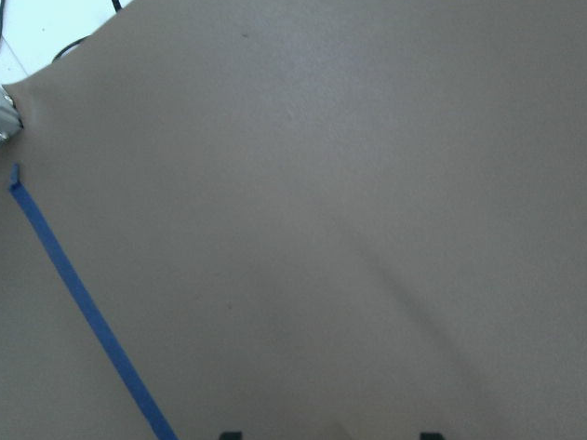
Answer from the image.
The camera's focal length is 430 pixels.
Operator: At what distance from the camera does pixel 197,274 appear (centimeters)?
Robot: Its depth is about 25.4 cm.
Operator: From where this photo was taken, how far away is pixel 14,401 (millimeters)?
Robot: Estimated at 260 mm.
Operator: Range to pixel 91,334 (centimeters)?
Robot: Roughly 25.9 cm from the viewpoint.
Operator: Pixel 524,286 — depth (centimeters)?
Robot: It's roughly 22.3 cm from the lens.
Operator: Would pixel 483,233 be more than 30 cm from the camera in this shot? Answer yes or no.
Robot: No.
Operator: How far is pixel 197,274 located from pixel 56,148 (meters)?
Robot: The distance is about 0.132 m.
